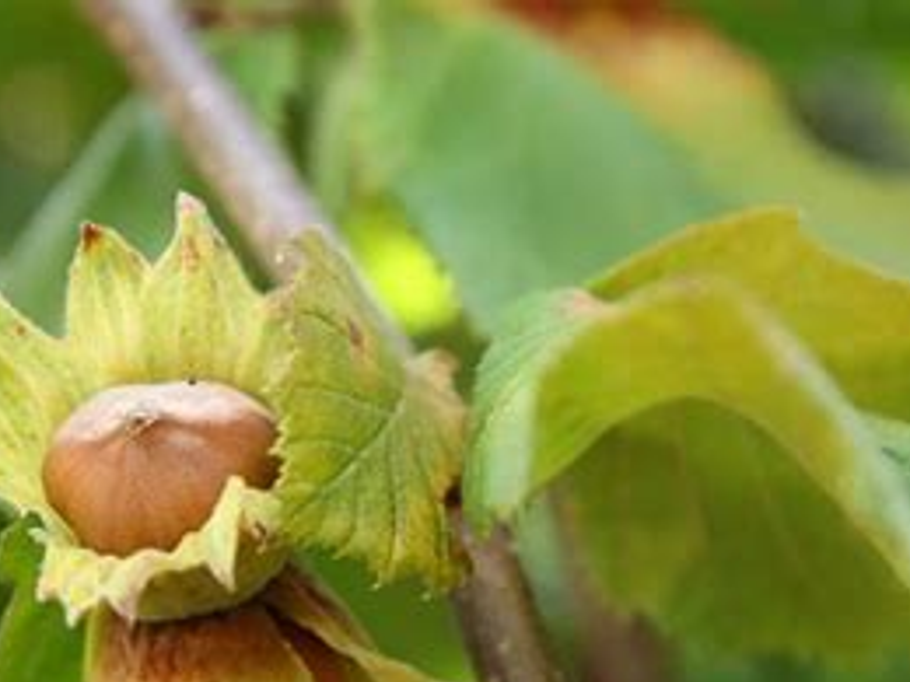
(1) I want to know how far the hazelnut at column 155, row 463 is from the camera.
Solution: 30.4 centimetres
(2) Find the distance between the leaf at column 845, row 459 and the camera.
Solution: 29.6 centimetres
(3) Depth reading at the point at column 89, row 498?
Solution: 30.6 centimetres
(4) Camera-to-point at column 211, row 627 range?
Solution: 31.2 centimetres
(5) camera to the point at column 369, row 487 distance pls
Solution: 31.0 centimetres
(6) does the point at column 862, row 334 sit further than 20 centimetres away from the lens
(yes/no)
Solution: Yes
